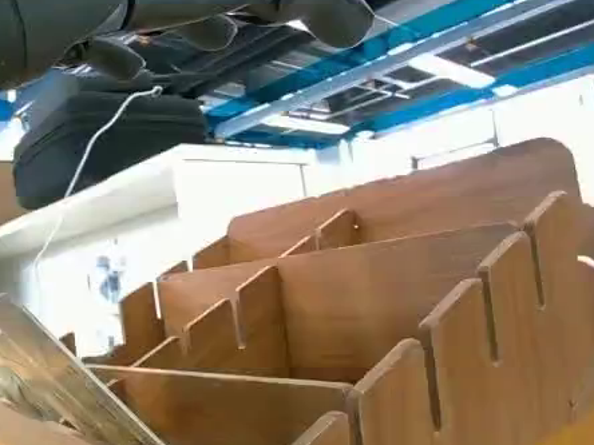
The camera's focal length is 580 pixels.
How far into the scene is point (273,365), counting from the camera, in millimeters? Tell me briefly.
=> Point (273,365) is at a depth of 231 millimeters.
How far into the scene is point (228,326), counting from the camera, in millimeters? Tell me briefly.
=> Point (228,326) is at a depth of 218 millimeters.
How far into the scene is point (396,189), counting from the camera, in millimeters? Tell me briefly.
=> Point (396,189) is at a depth of 254 millimeters.
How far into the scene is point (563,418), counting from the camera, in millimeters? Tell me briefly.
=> Point (563,418) is at a depth of 162 millimeters.
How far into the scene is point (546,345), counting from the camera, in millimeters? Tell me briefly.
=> Point (546,345) is at a depth of 159 millimeters.
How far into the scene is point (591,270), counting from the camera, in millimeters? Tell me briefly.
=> Point (591,270) is at a depth of 179 millimeters.
